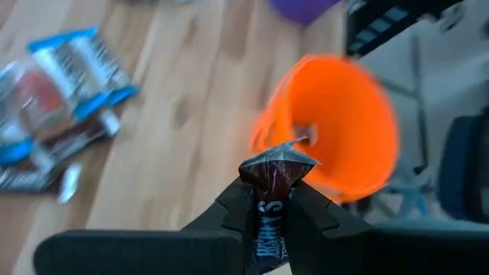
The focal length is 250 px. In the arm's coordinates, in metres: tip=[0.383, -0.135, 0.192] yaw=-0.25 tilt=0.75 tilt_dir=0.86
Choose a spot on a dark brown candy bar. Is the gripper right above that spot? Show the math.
Dark brown candy bar: at (271, 184)
Going straight down, the gripper lands at: (269, 182)
Gap right in the image ≈ -0.011 m
Gap up in the image ≈ -0.004 m
Image right, in the arm's axes = (cos(yaw), sin(yaw)) = (cos(-0.25), sin(-0.25)) = (0.969, -0.247)
Image up, in the arm's axes = (-sin(yaw), cos(yaw)) = (0.247, 0.969)
Move = gap right * image right + gap up * image up = -0.011 * (0.969, -0.247) + (-0.004) * (0.247, 0.969) = (-0.012, -0.001) m
New position = tip + move = (0.383, -0.135) + (-0.012, -0.001) = (0.371, -0.136) m
Length of the move = sqrt((-0.012)^2 + (-0.001)^2) = 0.012 m
Lined up (within 0.02 m)? 0.012 < 0.02, so yes
